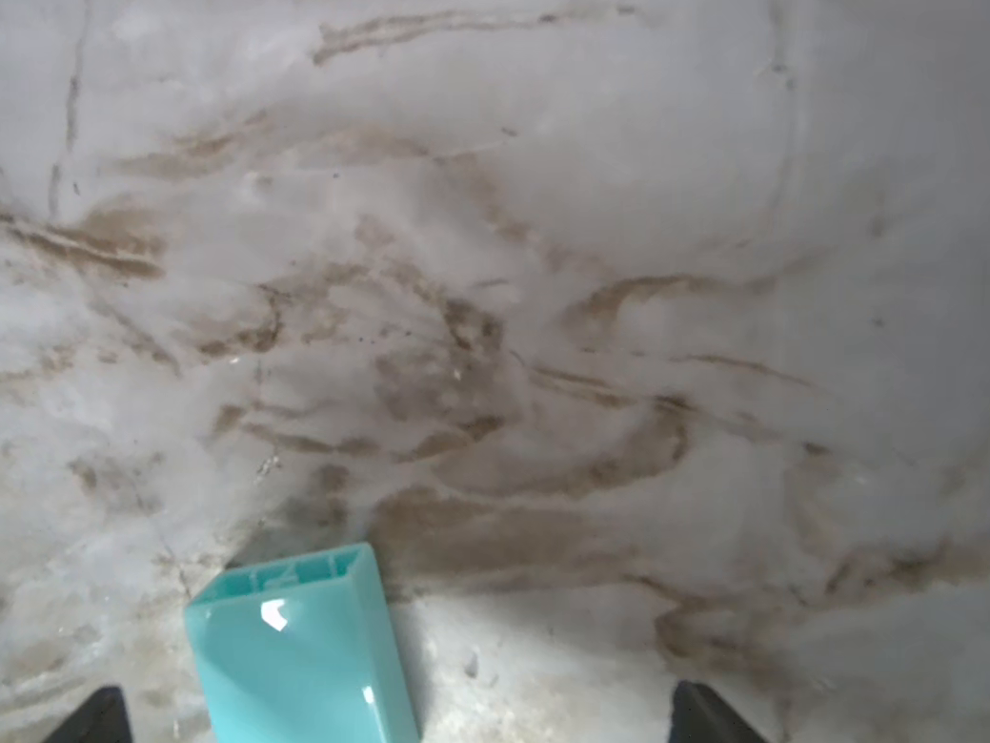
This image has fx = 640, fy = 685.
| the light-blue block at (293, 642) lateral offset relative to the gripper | Left 1.9 centimetres. |
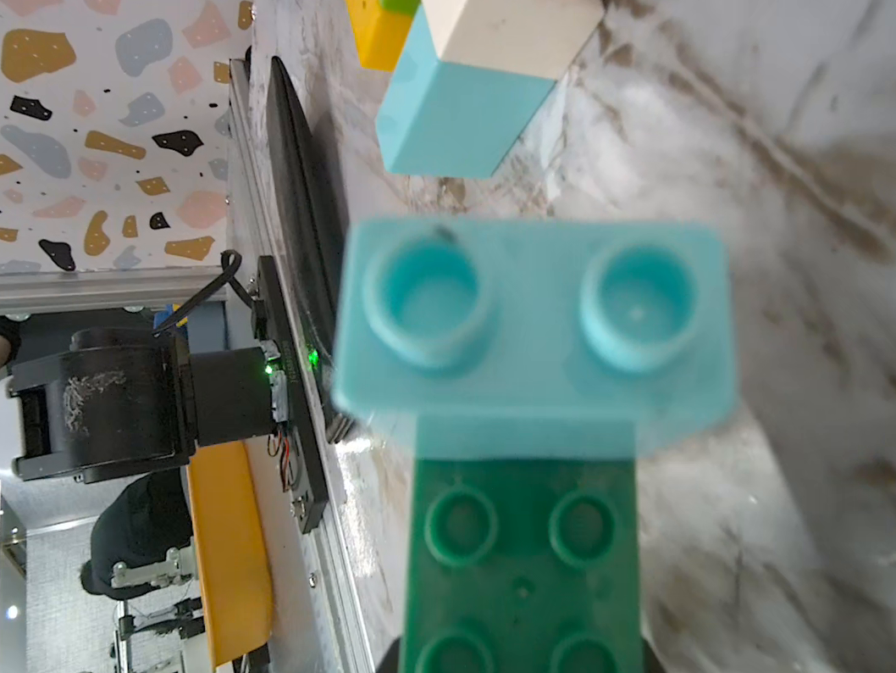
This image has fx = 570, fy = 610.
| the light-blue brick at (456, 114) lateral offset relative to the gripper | Left 1.6 centimetres. |
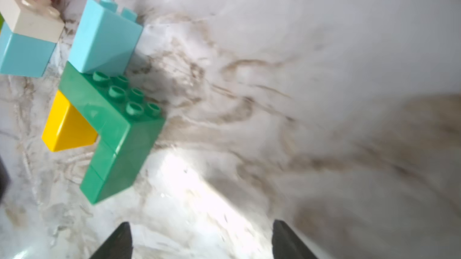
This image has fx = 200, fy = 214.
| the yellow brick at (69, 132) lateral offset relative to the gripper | Left 9.3 centimetres. |
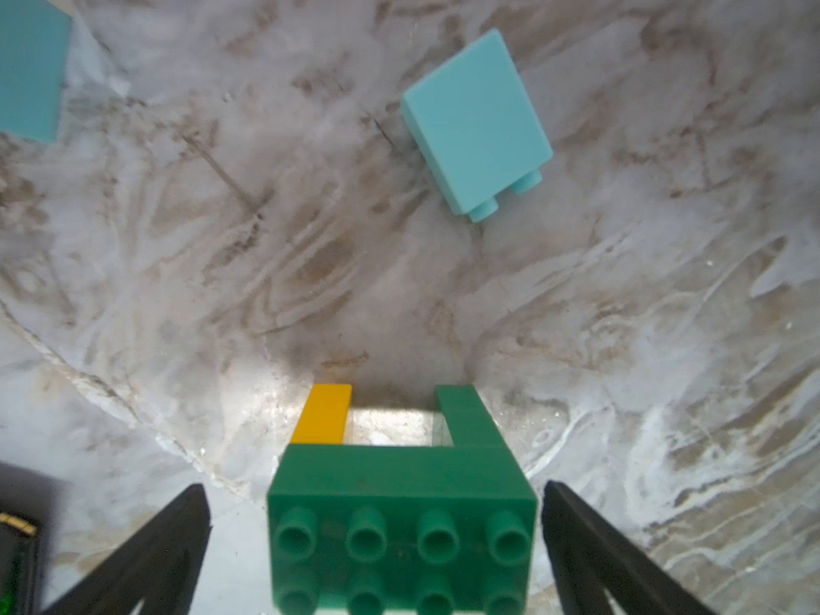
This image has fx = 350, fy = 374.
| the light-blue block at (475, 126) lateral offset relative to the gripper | Right 2.8 centimetres. |
